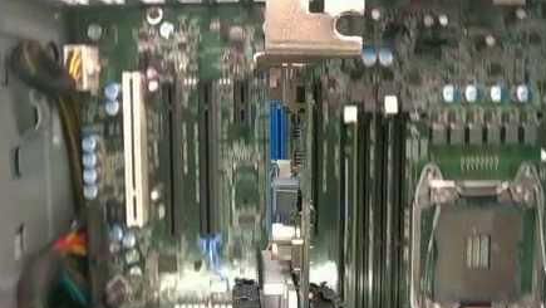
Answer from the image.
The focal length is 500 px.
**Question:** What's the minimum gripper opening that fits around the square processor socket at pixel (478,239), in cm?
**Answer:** 4.9 cm

